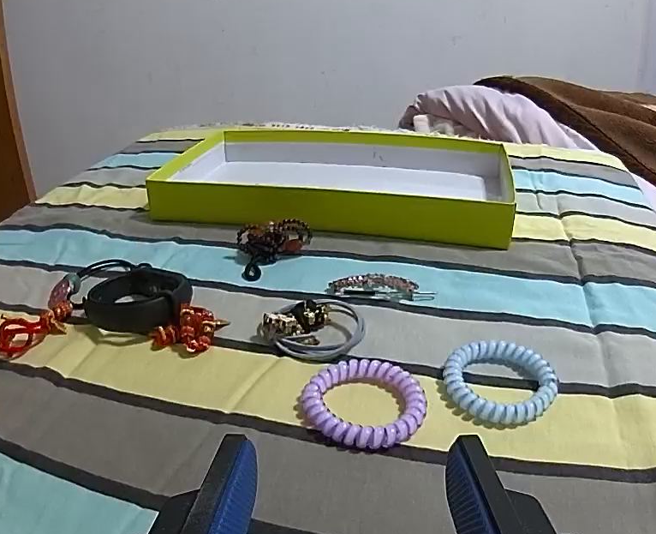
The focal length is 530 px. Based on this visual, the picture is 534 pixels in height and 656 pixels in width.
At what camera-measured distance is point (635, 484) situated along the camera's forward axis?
17.3cm

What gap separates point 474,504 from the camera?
9.0 centimetres

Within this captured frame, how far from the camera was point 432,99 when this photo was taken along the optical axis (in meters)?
0.871

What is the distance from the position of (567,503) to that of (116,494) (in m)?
0.176

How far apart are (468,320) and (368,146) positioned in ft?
0.846

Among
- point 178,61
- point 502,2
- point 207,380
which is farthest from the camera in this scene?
point 502,2

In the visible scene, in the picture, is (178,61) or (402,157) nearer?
(402,157)

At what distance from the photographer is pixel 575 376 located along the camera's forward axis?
0.768 ft

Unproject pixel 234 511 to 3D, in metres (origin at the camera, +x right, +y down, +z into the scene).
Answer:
(-0.019, 0.048, 0.096)

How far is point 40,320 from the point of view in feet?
0.918

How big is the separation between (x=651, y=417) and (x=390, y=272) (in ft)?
0.579

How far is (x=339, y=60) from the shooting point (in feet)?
4.689

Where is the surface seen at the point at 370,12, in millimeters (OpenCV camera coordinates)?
(114, -729, 1379)

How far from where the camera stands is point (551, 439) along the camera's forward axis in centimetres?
20.1

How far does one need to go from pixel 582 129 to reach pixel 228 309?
2.089 ft

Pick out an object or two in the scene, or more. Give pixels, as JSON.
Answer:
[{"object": "purple coil ring", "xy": [364, 404]}, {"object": "blue coil ring", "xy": [500, 381]}]

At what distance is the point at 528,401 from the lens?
214 millimetres

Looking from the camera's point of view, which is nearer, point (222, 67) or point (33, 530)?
point (33, 530)
